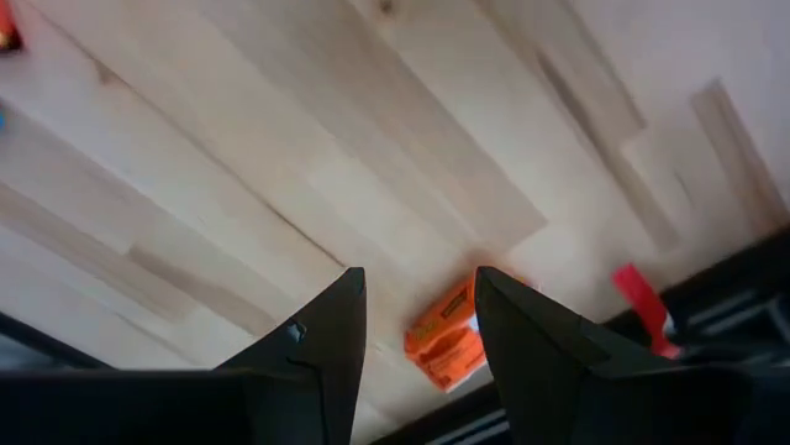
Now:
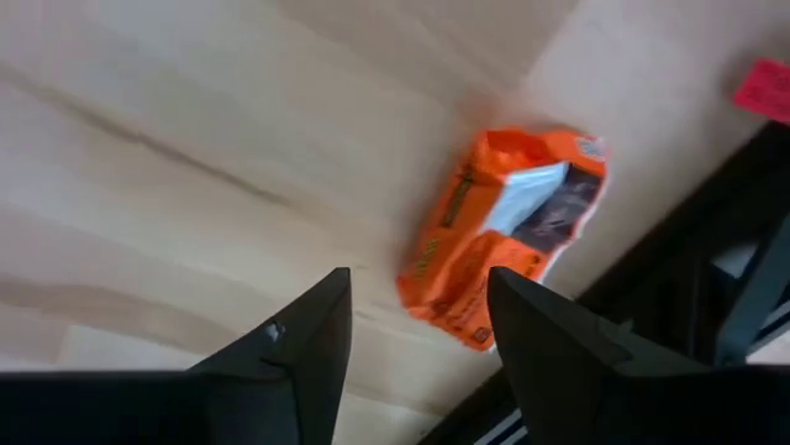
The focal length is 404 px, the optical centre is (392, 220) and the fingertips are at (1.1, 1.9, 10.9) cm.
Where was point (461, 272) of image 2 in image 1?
[444, 342]
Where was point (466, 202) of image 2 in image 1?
[458, 308]
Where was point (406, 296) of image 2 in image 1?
[407, 345]
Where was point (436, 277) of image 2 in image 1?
[429, 341]
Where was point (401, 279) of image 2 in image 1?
[407, 334]
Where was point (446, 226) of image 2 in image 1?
[443, 316]
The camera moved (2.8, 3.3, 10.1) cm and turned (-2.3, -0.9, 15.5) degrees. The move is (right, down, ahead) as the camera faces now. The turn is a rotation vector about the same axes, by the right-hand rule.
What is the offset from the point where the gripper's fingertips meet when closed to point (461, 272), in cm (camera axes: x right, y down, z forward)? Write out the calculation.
In image 1: (444, 342)
Lens distortion: small
Without the rotation = (444, 342) rotated by (2.3, 0.9, -15.5) degrees = (478, 306)
Parallax in y = 306 − 272 = 34 px
Pixels from centre = 306 − 220 = 86 px
Depth = (focal length × move down − pixels from centre × move ahead) / parallax = (404 × 3.3 − 86 × 10.1) / 34 = (1333.2 − 868.6) / 34 = 464.6 / 34 = 13.7 cm
Right of the camera = (x − centre x) × depth / focal length = (461 − 392) × 13.7 / 404 = 2.3 cm
Down from the camera = (y − centre y) × depth / focal length = (272 − 220) × 13.7 / 404 = 1.8 cm
Offset = (right, down, depth) − fingertips = (2.3, 1.8, 13.7) − (1.1, 1.9, 10.9) = (1.2, -0.1, 2.8) cm
Between the fingers? no
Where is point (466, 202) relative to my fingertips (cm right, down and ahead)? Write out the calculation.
In image 1: (458, 308)
Lens distortion: small
Without the rotation = (458, 308) rotated by (2.3, 0.9, -15.5) degrees = (483, 270)
Parallax in y = 270 − 202 = 68 px
Pixels from centre = 270 − 220 = 50 px
Depth = (focal length × move down − pixels from centre × move ahead) / parallax = (404 × 3.3 − 50 × 10.1) / 68 = (1333.2 − 505) / 68 = 828.2 / 68 = 12.2 cm
Right of the camera = (x − centre x) × depth / focal length = (466 − 392) × 12.2 / 404 = 2.2 cm
Down from the camera = (y − centre y) × depth / focal length = (202 − 220) × 12.2 / 404 = -0.5 cm
Offset = (right, down, depth) − fingertips = (2.2, -0.5, 12.2) − (1.1, 1.9, 10.9) = (1.1, -2.4, 1.3) cm
Between the fingers? no
